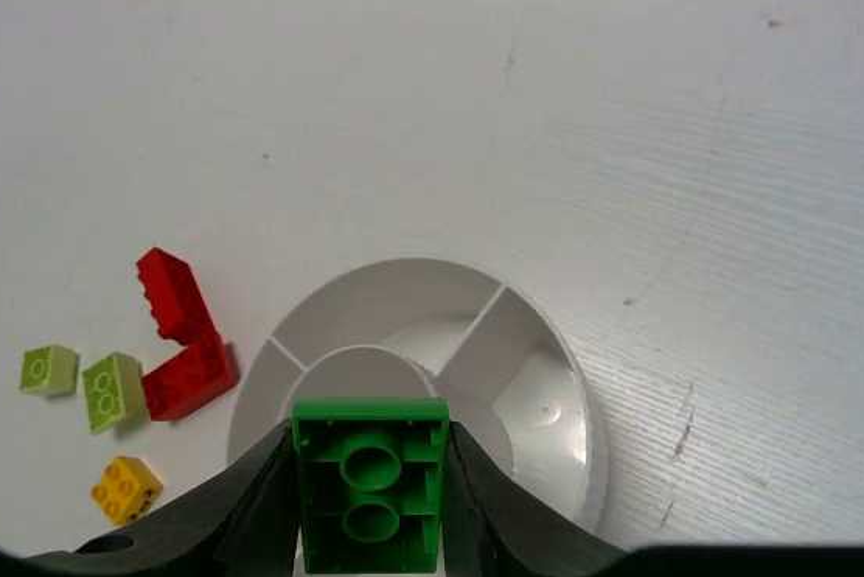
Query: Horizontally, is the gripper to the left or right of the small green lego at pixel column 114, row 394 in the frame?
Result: right
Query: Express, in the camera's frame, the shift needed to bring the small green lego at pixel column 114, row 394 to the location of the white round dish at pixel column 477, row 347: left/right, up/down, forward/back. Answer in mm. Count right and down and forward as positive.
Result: (+217, -25, -159)
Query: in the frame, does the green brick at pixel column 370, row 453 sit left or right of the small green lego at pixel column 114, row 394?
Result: right
